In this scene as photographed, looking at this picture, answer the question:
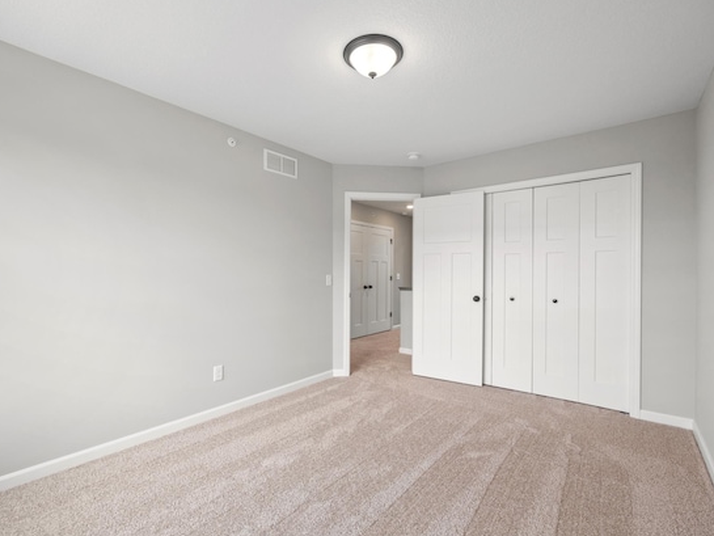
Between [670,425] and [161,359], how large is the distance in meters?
3.97

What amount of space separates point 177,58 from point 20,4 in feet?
2.26

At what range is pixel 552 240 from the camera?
342 centimetres

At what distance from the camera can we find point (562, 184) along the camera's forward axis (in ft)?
11.1

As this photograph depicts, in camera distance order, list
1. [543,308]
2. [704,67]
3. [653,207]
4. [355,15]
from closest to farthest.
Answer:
[355,15] → [704,67] → [653,207] → [543,308]

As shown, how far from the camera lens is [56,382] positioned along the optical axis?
2.16 metres

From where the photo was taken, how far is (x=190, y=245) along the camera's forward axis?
284 cm

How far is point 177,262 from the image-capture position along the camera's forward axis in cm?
276

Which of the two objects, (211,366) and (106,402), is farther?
(211,366)

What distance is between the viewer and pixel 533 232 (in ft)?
11.6

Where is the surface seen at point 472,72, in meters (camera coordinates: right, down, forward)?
(0.73, -1.24, 2.29)

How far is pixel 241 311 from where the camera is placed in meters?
3.20

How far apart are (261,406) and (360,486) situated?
150 cm

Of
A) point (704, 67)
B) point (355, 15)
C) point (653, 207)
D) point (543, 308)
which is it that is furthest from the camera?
point (543, 308)

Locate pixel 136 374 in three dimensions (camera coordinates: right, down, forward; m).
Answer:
(-1.56, 0.75, 2.52)

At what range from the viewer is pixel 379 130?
3.22 metres

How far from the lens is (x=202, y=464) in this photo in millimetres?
2224

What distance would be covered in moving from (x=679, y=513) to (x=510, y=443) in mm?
901

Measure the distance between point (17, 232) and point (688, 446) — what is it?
4.47m

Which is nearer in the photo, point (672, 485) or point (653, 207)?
point (672, 485)

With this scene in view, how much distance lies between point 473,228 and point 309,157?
75.7 inches

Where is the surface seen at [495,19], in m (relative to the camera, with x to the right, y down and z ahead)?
(0.70, -1.24, 1.80)

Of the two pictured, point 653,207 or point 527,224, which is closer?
point 653,207
